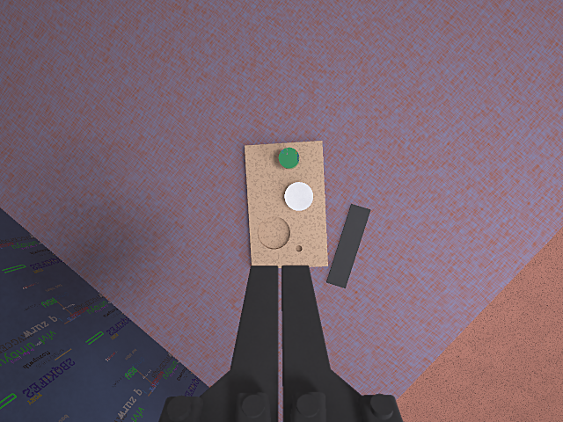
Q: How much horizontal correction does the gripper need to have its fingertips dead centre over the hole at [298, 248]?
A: 5.5 cm
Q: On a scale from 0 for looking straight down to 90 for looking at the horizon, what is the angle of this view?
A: 5 degrees
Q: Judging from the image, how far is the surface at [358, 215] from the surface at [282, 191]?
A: 11.3 cm
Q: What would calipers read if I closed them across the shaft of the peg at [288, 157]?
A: 2.8 cm
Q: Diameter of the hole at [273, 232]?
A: 4.8 cm
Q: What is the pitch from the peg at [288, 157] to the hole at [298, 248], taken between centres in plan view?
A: 12.8 cm
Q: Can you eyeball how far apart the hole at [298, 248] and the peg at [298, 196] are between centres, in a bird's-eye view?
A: 7.5 cm
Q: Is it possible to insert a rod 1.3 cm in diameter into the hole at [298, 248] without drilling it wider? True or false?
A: False
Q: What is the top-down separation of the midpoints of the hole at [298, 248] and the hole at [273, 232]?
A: 4.2 cm
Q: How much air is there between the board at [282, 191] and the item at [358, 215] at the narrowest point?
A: 0.6 cm
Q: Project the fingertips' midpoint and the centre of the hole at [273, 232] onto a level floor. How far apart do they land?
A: 4.8 cm
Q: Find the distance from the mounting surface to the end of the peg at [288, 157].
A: 2.3 cm
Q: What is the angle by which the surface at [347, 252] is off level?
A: 0 degrees
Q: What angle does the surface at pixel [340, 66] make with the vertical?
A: 90 degrees
